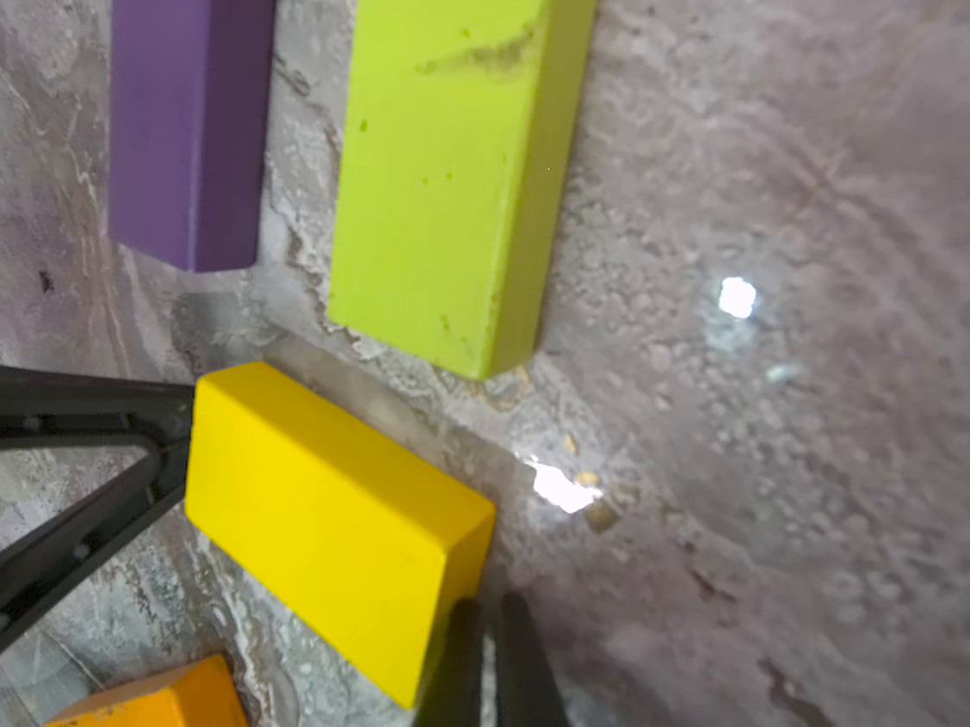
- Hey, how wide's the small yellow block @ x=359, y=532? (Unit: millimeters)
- 33 mm.
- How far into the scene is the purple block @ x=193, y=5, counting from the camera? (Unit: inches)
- 3.9 in.
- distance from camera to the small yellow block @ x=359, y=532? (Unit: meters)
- 0.092 m.
